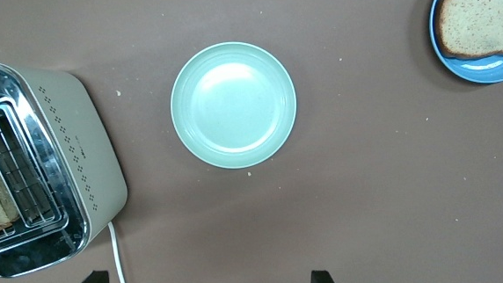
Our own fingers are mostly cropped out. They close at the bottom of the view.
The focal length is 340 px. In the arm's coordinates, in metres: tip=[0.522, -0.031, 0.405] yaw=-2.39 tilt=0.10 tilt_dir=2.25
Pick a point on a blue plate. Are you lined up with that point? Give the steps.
Blue plate: pixel (233, 92)
Going straight down, the gripper lands at: (228, 140)
Error right in the picture: about 0.009 m
Error up in the picture: about 0.077 m
Picture right, in the arm's axes = (cos(yaw), sin(yaw)) = (cos(-2.39), sin(-2.39)) = (-0.731, -0.683)
Picture up, in the arm's axes = (-sin(yaw), cos(yaw)) = (0.683, -0.731)
Move = error right * picture right + error up * picture up = 0.009 * (-0.731, -0.683) + 0.077 * (0.683, -0.731) = (0.046, -0.062) m
Target = tip + move = (0.522, -0.031) + (0.046, -0.062) = (0.568, -0.093) m
Length of the move = sqrt(0.046^2 + (-0.062)^2) = 0.077 m
Lined up (within 0.02 m)? 0.077 >= 0.02, so no
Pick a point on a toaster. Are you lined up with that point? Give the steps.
Toaster: pixel (30, 120)
Going straight down, the gripper lands at: (228, 140)
Error right in the picture: about -0.218 m
Error up in the picture: about 0.057 m
Picture right, in the arm's axes = (cos(yaw), sin(yaw)) = (cos(-2.39), sin(-2.39)) = (-0.731, -0.683)
Picture up, in the arm's axes = (-sin(yaw), cos(yaw)) = (0.683, -0.731)
Move = error right * picture right + error up * picture up = -0.218 * (-0.731, -0.683) + 0.057 * (0.683, -0.731) = (0.198, 0.107) m
Target = tip + move = (0.522, -0.031) + (0.198, 0.107) = (0.720, 0.076) m
Length of the move = sqrt(0.198^2 + 0.107^2) = 0.225 m
Lined up (within 0.02 m)? 0.225 >= 0.02, so no
